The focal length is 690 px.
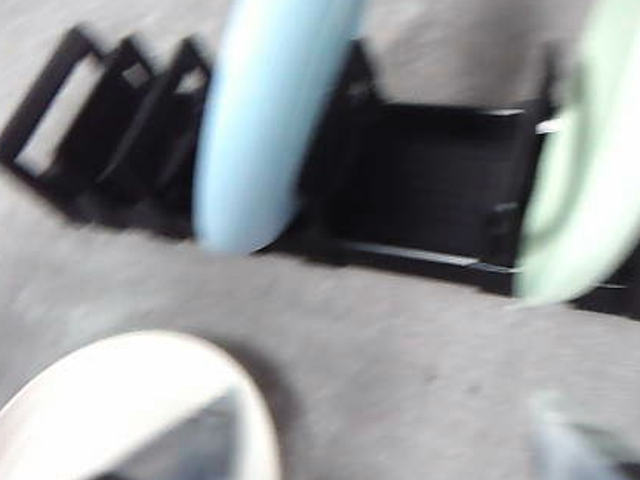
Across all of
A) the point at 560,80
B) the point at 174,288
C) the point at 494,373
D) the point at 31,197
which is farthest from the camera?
the point at 31,197

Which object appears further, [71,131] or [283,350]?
[71,131]

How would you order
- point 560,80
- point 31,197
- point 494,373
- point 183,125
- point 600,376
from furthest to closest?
point 31,197
point 183,125
point 560,80
point 494,373
point 600,376

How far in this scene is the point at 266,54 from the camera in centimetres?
27.1

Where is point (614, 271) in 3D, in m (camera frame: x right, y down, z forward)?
(0.139, 0.015, 0.317)

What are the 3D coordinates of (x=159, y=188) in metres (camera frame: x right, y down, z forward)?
(-0.102, -0.033, 0.461)

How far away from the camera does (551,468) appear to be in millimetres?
114

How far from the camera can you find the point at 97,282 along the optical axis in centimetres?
48.8

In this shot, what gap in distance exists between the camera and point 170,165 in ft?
1.58

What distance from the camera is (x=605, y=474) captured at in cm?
9.4

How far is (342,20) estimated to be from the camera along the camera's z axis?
32.7 centimetres

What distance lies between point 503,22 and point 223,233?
26.6 centimetres

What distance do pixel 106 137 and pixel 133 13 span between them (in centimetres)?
19.9

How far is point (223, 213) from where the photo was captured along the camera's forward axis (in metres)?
0.31

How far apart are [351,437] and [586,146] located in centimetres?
19.9

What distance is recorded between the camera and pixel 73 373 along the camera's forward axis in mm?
428

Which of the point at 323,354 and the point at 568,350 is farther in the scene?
the point at 323,354

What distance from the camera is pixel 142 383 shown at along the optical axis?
1.407 feet

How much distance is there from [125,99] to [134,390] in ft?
0.66

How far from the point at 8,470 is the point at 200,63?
277mm

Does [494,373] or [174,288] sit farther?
[174,288]

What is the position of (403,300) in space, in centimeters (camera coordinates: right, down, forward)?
(4.7, 3.4, 38.8)

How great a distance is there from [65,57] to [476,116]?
28.6cm
